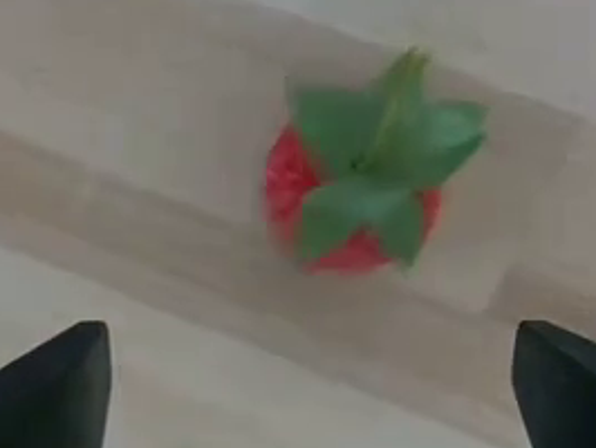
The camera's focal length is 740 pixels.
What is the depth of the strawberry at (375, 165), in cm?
12.1
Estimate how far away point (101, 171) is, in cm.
15.8
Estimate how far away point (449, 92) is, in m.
0.14
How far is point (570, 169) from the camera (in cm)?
13.8
